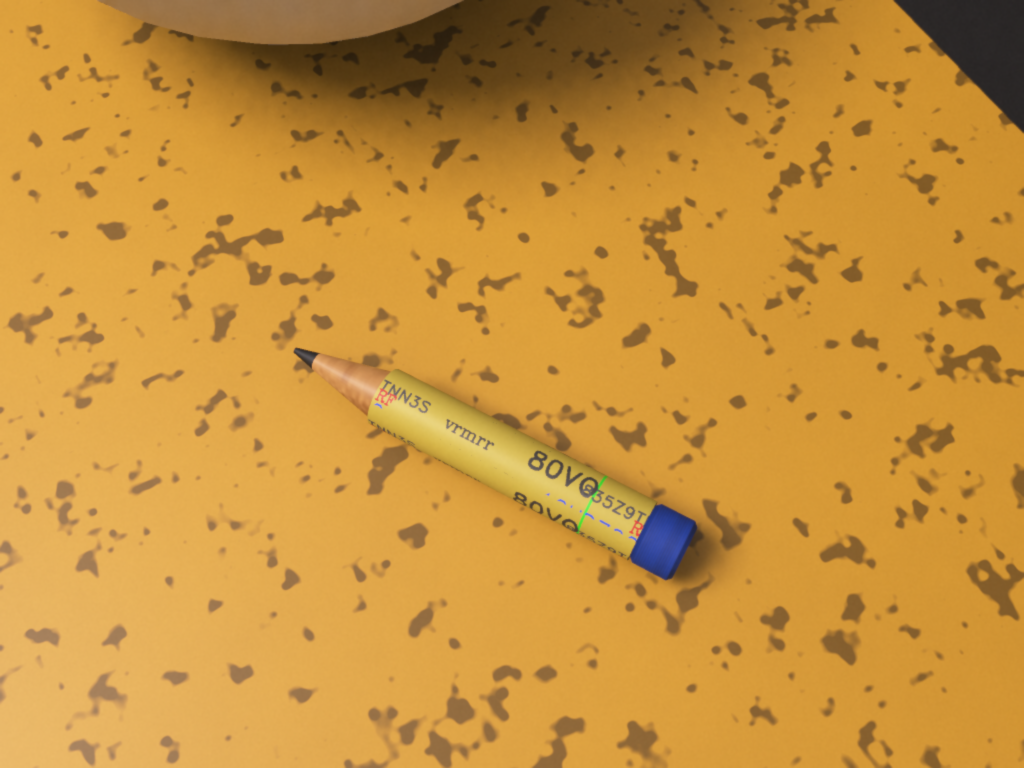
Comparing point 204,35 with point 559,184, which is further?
point 559,184

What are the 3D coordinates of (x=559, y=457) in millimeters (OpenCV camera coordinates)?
(10, 16, 226)

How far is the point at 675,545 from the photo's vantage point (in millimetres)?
217

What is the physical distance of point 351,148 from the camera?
27.7 centimetres

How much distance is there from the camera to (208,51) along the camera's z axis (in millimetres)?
291

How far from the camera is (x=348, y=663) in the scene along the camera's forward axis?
0.220 meters

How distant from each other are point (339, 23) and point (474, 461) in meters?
0.105

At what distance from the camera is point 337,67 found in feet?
0.948

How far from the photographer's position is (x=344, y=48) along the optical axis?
0.957 ft

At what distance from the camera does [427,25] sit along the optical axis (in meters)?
0.295

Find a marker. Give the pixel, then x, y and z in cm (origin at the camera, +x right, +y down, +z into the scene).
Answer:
(513, 463), at (0.0, 1.7, 22.5)

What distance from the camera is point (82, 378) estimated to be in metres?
0.249

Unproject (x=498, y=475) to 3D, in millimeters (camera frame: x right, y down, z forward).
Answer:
(-3, 20, 226)

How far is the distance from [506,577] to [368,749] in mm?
45

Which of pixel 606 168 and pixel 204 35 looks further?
pixel 606 168

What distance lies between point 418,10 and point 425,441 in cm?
10.2

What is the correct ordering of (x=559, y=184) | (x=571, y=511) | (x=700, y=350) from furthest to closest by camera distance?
(x=559, y=184) → (x=700, y=350) → (x=571, y=511)

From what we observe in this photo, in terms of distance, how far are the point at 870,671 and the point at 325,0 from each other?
184 mm
